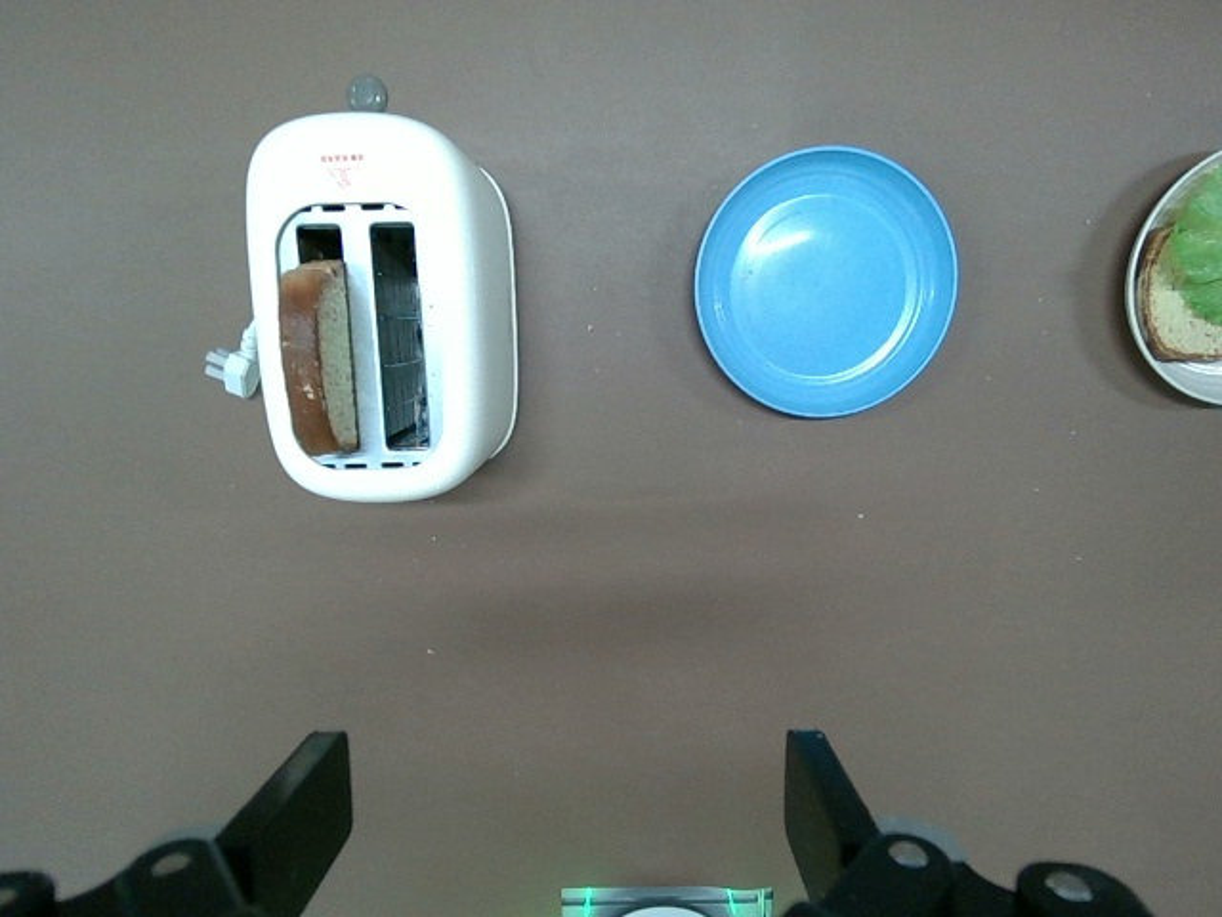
Input: Any idea how wide the round blue plate is? [inches]
Output: Roughly 7.8 inches.
Input: How long would a straight line from the round blue plate located at (825, 266) to the slice located at (316, 339) be? [inches]
Output: Roughly 14.9 inches.
Input: How long does the slice located at (316, 339) measure from end to end? [inches]
Output: Roughly 4.0 inches.
Input: Who's closer to the camera, the round blue plate or the slice located at (316, 339)?
Output: The slice.
